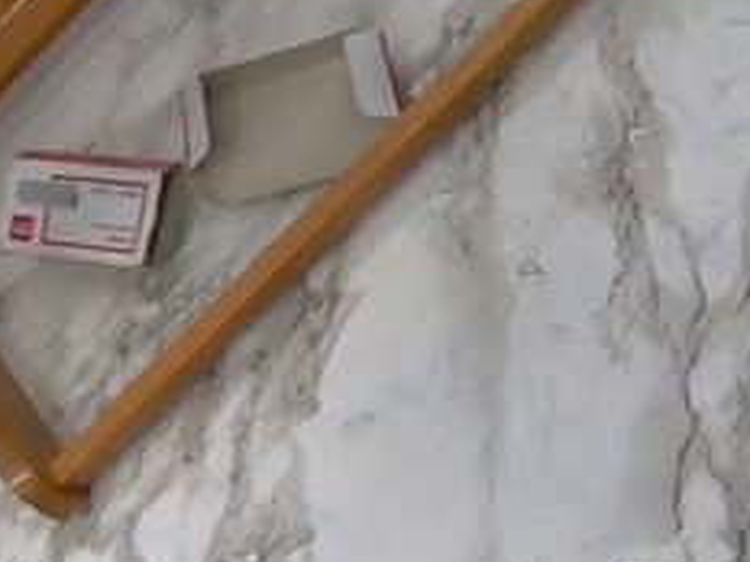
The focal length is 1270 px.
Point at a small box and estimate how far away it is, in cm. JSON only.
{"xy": [85, 208], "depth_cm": 47.7}
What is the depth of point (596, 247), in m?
0.425
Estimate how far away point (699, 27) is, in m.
0.428
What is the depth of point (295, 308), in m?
0.465
